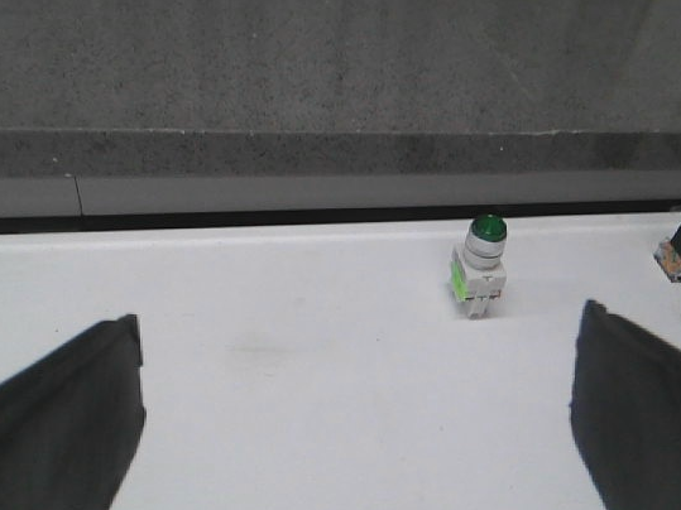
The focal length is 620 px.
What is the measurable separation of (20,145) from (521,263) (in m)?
0.390

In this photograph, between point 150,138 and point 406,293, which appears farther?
point 406,293

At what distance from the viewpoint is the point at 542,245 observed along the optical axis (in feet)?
1.775

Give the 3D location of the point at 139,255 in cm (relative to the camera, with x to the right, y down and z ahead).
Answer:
(-15.3, 0.0, 48.1)

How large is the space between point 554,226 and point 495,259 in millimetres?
159

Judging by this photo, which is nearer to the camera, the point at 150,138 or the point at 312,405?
the point at 312,405

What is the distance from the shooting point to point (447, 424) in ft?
1.321

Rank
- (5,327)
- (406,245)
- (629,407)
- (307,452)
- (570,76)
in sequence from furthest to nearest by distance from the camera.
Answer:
(570,76) → (406,245) → (5,327) → (307,452) → (629,407)

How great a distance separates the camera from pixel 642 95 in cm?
55.9

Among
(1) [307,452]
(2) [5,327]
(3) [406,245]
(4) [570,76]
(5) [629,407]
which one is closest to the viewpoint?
(5) [629,407]

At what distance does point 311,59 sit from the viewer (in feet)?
1.773

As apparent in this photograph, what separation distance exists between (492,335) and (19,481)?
414 millimetres

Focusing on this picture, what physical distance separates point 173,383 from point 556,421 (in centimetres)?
24.9

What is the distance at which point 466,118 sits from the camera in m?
0.495

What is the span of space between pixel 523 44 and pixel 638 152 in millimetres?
171

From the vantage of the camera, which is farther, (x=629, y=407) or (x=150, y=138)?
(x=150, y=138)

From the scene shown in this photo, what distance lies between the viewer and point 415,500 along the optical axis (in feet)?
1.200

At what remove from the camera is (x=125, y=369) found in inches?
3.96

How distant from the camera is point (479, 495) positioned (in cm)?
37.2

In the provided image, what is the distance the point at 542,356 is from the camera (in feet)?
1.480

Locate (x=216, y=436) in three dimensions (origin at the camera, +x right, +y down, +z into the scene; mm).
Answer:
(-74, 107, 382)

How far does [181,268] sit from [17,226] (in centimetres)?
13.4

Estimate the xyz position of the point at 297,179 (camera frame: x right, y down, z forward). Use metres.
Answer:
(-0.035, -0.062, 0.505)
